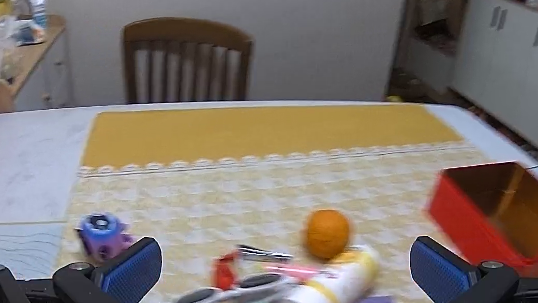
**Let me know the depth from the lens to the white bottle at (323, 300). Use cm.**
31.7

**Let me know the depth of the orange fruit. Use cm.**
39.9

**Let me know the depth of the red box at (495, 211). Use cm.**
54.0

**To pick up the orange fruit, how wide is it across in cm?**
4.7

